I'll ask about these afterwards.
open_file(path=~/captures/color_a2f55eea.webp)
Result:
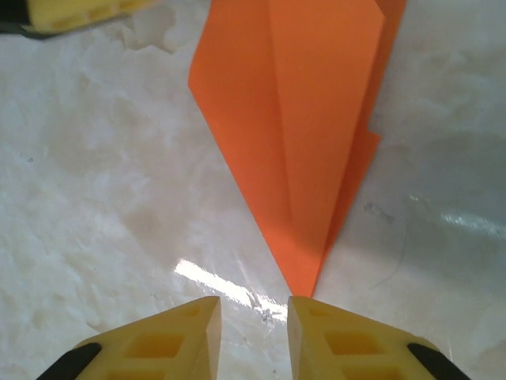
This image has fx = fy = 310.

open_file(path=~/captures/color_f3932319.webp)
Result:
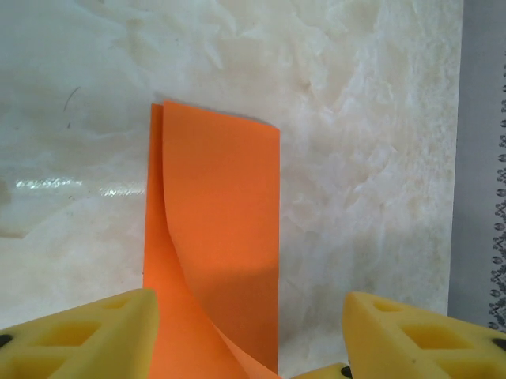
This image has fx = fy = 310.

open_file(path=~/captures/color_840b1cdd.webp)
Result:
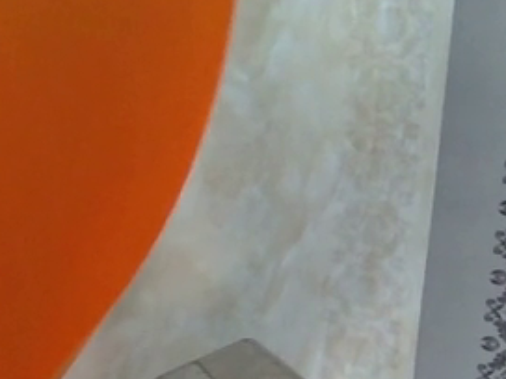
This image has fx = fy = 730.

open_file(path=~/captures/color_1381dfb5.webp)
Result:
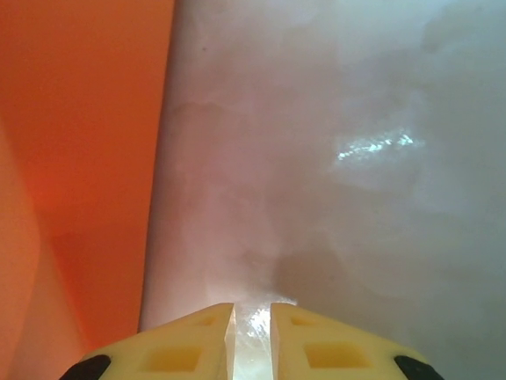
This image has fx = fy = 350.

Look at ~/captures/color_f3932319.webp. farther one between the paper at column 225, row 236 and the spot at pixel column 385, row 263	spot at pixel column 385, row 263
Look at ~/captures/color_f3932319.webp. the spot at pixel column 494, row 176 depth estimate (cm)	53.7
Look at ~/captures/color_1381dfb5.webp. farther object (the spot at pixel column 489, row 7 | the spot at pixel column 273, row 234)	spot at pixel column 273, row 234
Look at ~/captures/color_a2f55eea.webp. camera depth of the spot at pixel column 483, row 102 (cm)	12.7
